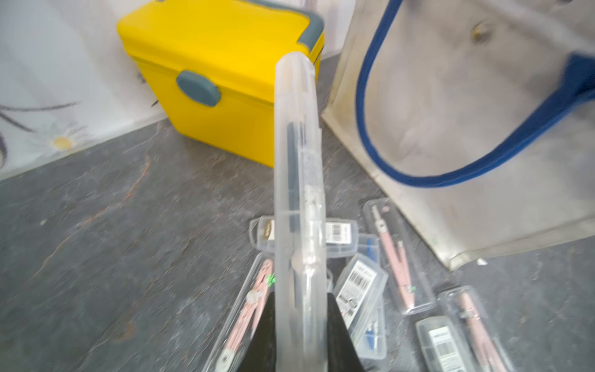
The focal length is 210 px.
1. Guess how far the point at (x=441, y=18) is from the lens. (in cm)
The depth is 16.1 centimetres.
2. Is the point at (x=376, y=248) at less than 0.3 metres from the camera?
Yes.
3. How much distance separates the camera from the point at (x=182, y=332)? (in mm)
Maybe 221 millimetres.
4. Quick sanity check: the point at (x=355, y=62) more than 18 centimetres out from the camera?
Yes.
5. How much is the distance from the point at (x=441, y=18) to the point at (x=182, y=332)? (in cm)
Somewhere around 36.1 centimetres.
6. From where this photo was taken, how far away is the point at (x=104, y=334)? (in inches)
It's roughly 8.4 inches from the lens.
